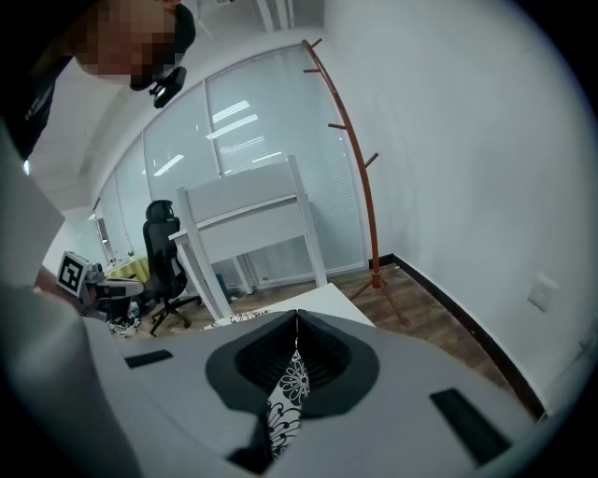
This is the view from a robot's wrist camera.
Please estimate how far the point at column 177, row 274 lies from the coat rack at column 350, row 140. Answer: 1.612 meters
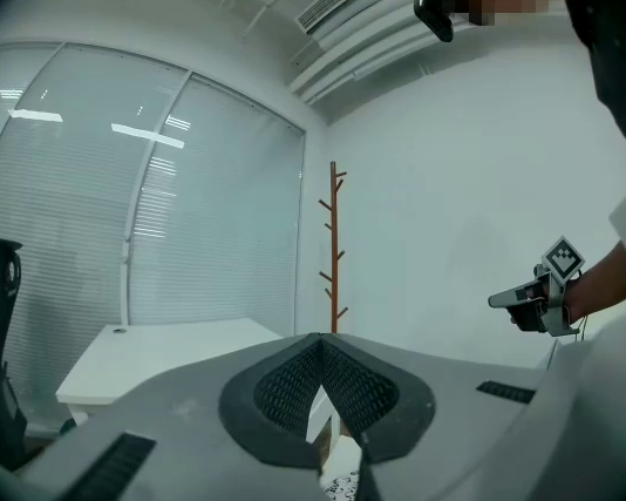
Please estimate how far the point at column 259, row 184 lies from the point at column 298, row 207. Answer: 0.349 meters
